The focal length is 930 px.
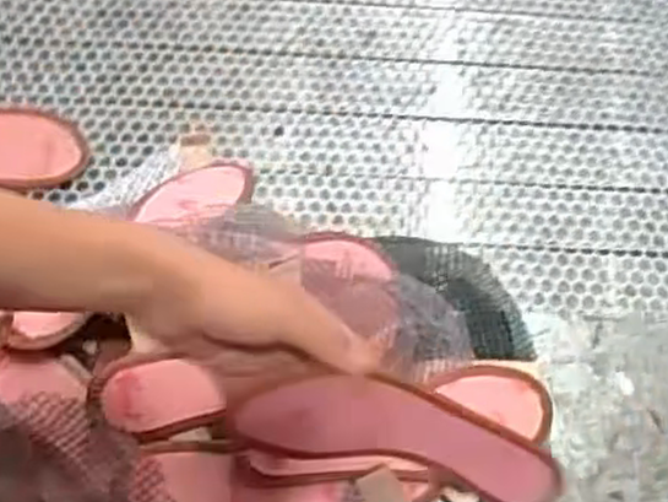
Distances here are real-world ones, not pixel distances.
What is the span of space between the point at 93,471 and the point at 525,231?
417 mm

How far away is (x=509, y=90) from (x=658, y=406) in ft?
1.120

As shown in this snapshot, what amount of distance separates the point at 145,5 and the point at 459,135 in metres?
0.341

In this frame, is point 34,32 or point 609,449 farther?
point 34,32

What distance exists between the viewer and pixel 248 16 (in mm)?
947

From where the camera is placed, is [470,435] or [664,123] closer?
[470,435]

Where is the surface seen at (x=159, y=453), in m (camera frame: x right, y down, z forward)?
(-0.111, 0.131, 0.639)

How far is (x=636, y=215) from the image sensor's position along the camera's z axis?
83.0cm

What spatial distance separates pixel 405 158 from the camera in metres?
0.878

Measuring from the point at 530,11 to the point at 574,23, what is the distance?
0.047 m

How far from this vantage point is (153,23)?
949 millimetres

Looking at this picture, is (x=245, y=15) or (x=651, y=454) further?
(x=245, y=15)

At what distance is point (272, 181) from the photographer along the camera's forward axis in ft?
2.832

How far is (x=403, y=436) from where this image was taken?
0.588 meters

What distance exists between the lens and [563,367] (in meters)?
0.737

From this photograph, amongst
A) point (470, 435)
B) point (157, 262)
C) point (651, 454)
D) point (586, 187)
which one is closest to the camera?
point (157, 262)

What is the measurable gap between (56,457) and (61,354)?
69mm

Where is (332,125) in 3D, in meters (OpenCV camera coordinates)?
(0.000, -0.119, 0.892)

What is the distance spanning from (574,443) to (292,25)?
1.619 feet

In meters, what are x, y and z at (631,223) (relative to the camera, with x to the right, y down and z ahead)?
(0.272, -0.024, 0.827)

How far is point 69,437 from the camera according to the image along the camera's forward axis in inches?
24.65

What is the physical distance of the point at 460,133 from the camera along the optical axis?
888mm

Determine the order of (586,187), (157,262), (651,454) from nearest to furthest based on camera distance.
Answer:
(157,262)
(651,454)
(586,187)
